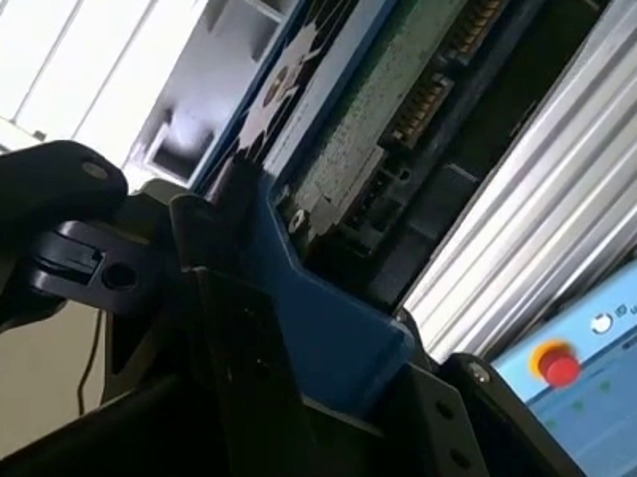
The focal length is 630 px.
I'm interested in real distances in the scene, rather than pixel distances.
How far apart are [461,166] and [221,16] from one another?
330mm

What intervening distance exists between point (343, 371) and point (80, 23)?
0.373 m

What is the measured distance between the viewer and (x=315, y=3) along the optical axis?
20.3cm

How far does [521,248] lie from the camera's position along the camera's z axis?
1.714ft

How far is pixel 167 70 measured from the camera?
427 millimetres

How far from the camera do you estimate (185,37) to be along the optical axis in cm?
42.0

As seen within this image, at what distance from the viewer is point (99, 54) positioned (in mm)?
416

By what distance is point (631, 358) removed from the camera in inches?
21.39

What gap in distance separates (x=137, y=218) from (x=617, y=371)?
0.524 m

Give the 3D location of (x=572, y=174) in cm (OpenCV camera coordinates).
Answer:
(19.4, -5.0, 50.5)

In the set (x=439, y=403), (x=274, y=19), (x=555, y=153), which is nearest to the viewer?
(x=439, y=403)

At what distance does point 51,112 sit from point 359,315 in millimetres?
379

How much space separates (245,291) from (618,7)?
1.501ft

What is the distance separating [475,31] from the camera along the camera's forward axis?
0.119 m

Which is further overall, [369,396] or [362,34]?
[362,34]

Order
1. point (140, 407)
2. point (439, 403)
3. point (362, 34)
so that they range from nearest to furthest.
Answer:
point (140, 407)
point (439, 403)
point (362, 34)

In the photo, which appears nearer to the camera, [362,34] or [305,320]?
[305,320]

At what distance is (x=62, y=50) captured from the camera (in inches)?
16.17

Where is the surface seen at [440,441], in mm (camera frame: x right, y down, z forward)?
(18, 30, 94)

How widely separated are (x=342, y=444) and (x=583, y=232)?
1.567ft

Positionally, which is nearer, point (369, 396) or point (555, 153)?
point (369, 396)

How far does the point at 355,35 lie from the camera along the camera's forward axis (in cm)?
14.7

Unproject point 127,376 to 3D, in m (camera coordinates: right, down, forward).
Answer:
(-0.031, 0.022, 0.099)
